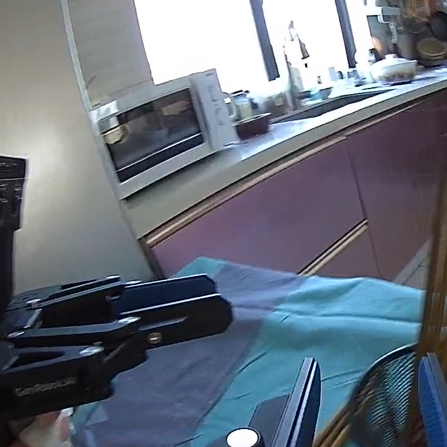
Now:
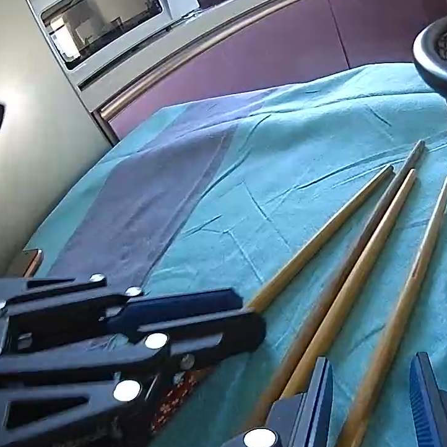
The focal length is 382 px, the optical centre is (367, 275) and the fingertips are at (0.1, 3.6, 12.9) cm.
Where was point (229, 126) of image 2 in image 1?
[259, 317]
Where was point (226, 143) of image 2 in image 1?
[256, 333]
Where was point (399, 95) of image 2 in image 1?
[378, 319]
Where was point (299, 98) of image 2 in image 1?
[311, 301]
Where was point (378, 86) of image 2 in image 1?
[365, 308]
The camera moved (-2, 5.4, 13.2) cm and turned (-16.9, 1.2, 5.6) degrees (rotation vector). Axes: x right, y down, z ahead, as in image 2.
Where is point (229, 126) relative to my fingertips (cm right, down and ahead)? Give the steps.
Match in image 1: (259, 317)
Lens distortion: too large to triangulate
Estimated depth ≈ 27.0 cm
Right of the camera ≈ -10.8 cm
Down from the camera ≈ -11.7 cm
From the fingertips = (right, down, depth) - fingertips = (-10.8, -11.7, 27.0) - (0.1, 3.6, 12.9) = (-10.9, -15.3, 14.1) cm
Between the fingers? no
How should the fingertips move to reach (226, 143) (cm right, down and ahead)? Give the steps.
Match in image 1: (256, 333)
Lens distortion: too large to triangulate
Estimated depth ≈ 26.0 cm
Right of the camera ≈ -10.6 cm
Down from the camera ≈ -9.9 cm
From the fingertips = (right, down, depth) - fingertips = (-10.6, -9.9, 26.0) - (0.1, 3.6, 12.9) = (-10.7, -13.5, 13.1) cm
Between the fingers? no
